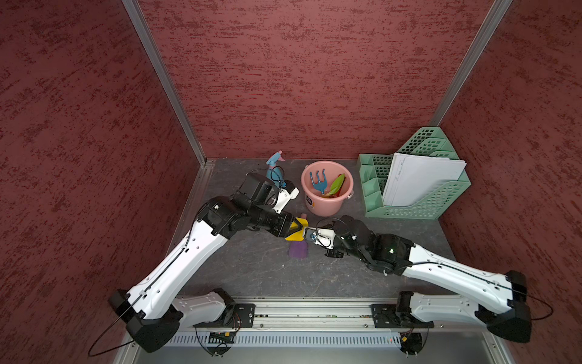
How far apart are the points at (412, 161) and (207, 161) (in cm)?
105.0
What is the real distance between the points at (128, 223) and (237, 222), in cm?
51.8
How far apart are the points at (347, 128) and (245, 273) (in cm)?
81.0
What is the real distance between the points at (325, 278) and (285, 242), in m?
0.213
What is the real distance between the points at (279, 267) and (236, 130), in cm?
69.2
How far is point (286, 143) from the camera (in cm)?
118.1
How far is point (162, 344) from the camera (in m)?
0.426
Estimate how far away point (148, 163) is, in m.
0.823
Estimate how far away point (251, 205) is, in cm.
49.3
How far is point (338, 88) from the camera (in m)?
0.939
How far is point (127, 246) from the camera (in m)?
0.722
